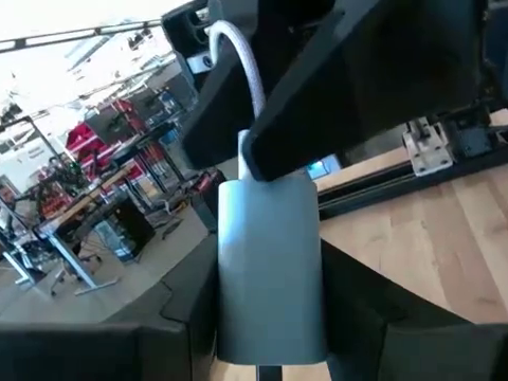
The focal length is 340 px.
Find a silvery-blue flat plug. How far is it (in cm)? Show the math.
Location: (268, 264)
Endpoints: (219, 272), (321, 266)
Apparent span = sqrt((321 - 219)**2 + (272 - 266)**2) = 102 px
Actual span ~ 2.6 cm
Distance = focal length * actual span / apparent span = 340 * 2.6 / 102 = 8.7 cm
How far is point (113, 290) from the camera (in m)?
3.095
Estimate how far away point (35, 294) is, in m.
4.136
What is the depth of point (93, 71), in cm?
466.5
